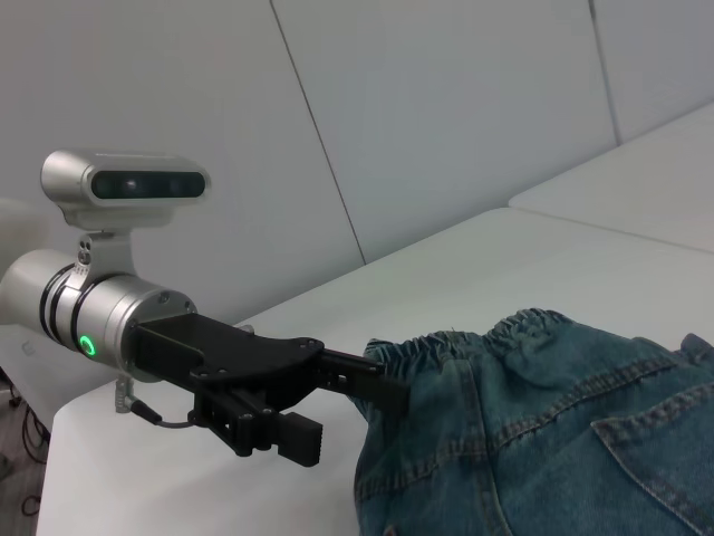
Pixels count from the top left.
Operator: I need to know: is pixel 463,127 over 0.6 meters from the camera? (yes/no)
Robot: yes
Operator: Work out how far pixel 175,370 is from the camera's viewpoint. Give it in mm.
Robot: ~379 millimeters
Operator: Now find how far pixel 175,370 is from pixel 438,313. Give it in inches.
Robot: ~12.9 inches
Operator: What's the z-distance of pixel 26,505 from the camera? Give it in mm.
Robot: ~1800 millimeters
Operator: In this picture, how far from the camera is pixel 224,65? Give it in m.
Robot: ~0.767 meters
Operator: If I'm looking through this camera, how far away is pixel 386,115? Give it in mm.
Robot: ~838 millimeters
